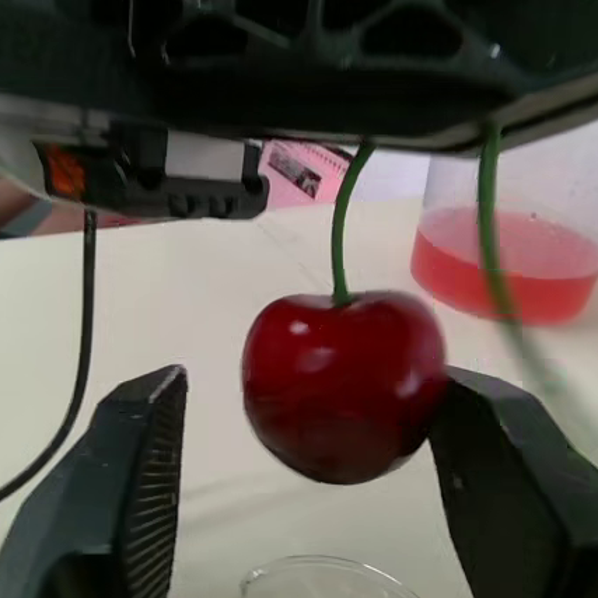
gripper opening for the red cherry at pixel (x=345, y=381) = 3.1 cm
distance from the green stem at pixel (x=342, y=297) to the red cherry at pixel (x=345, y=381) = 1.6 cm
the red cherry at pixel (x=345, y=381) observed depth = 7.8 cm
